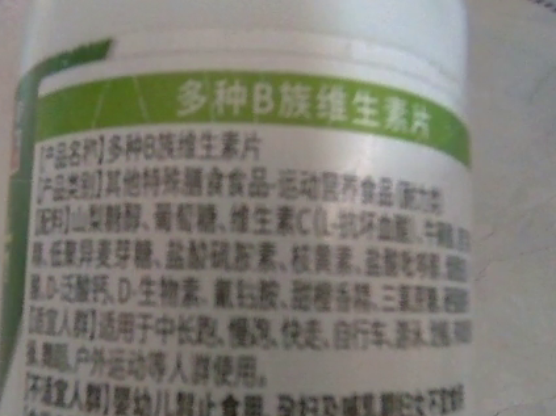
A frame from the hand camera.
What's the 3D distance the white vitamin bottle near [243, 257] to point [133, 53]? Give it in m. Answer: roughly 0.022 metres
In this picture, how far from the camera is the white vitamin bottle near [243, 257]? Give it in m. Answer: roughly 0.044 metres
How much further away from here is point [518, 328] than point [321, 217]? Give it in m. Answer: roughly 0.238 metres
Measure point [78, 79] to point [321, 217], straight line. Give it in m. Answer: roughly 0.027 metres
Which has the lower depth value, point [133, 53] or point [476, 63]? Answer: point [133, 53]
